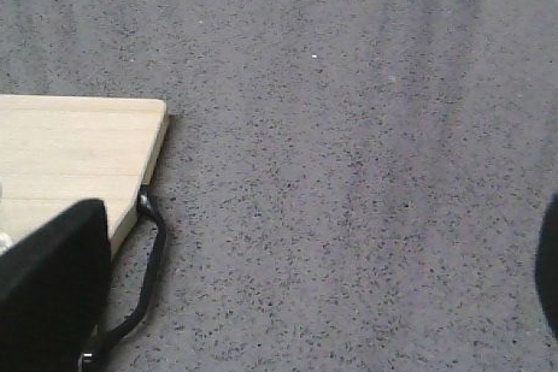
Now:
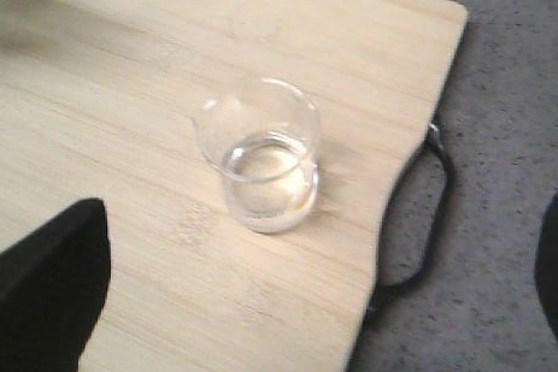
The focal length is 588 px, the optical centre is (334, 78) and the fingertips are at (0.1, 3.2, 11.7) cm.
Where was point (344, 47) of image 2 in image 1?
[51, 154]
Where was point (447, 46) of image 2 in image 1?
[150, 131]
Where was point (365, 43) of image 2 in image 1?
[72, 147]
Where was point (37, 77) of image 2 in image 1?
out of view
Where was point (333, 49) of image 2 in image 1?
[40, 159]
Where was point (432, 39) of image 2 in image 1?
[135, 129]
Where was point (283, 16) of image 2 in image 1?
out of view
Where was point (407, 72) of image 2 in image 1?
[114, 159]
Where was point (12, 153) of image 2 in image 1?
out of view
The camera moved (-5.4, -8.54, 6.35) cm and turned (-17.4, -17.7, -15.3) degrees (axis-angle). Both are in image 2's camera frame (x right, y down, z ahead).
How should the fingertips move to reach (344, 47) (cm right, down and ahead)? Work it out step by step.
In image 1: (51, 154)
Lens distortion: small
Corrected for the turn = (51, 154) rotated by (17.4, 17.7, 15.3) degrees = (261, -73)
Shift in y = -73 - 47 = -120 px
Pixels from centre = -73 - 78 = -151 px
Depth = (focal length * move down - pixels from centre * move ahead) / shift = (588 * (-8.54) - (-151) * 6.35) / (-120) = (-5021.52 - (-958.85)) / (-120) = -4062.67 / (-120) = 33.9 cm
Right of the camera = (x - centre x) * depth / focal length = (344 - 334) * 33.9 / 588 = 0.6 cm
Down from the camera = (y - centre y) * depth / focal length = (47 - 78) * 33.9 / 588 = -1.8 cm
Offset = (right, down, depth) - fingertips = (0.6, -1.8, 33.9) - (0.1, 3.2, 11.7) = (0.5, -5.0, 22.2) cm
Between the fingers? no
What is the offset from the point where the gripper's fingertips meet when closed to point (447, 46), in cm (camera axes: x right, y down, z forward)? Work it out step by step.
In image 1: (150, 131)
Lens distortion: small
Corrected for the turn = (150, 131) rotated by (17.4, 17.7, 15.3) degrees = (351, -73)
Shift in y = -73 - 46 = -119 px
Pixels from centre = -73 - 78 = -151 px
Depth = (focal length * move down - pixels from centre * move ahead) / shift = (588 * (-8.54) - (-151) * 6.35) / (-119) = (-5021.52 - (-958.85)) / (-119) = -4062.67 / (-119) = 34.1 cm
Right of the camera = (x - centre x) * depth / focal length = (447 - 334) * 34.1 / 588 = 6.6 cm
Down from the camera = (y - centre y) * depth / focal length = (46 - 78) * 34.1 / 588 = -1.9 cm
Offset = (right, down, depth) - fingertips = (6.6, -1.9, 34.1) - (0.1, 3.2, 11.7) = (6.5, -5.1, 22.4) cm
Between the fingers? no
